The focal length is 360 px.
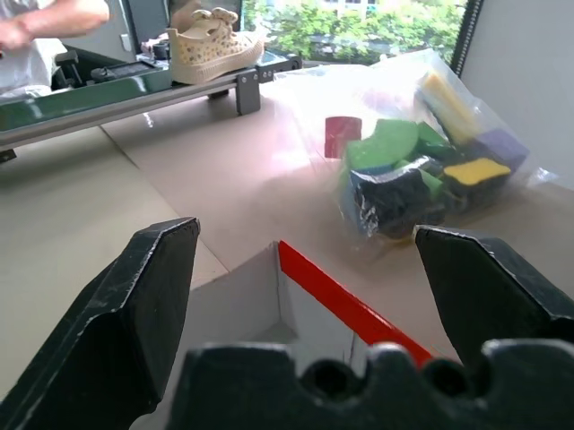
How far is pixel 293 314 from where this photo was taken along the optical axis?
0.786 feet

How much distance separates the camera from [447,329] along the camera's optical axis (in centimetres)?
8.6

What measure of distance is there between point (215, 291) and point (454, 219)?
0.247 m

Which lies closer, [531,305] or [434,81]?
[531,305]

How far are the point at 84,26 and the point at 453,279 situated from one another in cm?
108.3

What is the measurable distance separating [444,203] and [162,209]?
0.930ft

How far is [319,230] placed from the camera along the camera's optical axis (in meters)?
0.340

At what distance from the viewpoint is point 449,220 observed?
1.112 feet

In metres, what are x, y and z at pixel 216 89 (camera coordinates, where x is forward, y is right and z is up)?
(0.494, -0.094, 0.174)

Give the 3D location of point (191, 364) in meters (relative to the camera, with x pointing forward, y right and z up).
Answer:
(0.047, -0.012, -0.020)

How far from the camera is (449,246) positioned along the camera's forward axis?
8.5cm

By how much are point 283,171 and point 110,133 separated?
281mm

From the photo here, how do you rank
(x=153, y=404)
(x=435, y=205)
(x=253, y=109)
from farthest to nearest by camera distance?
(x=253, y=109) > (x=435, y=205) > (x=153, y=404)

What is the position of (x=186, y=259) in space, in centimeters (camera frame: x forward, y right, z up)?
(9.1, -2.5, -1.2)

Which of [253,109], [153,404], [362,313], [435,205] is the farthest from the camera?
[253,109]

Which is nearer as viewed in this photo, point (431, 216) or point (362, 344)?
point (362, 344)

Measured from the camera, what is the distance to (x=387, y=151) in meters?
0.346

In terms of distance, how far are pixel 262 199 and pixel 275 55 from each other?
0.298 m

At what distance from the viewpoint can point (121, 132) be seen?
53.2cm

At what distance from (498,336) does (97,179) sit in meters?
0.456

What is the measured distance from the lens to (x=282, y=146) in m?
0.493

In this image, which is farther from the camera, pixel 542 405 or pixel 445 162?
pixel 445 162

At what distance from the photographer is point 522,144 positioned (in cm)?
36.0
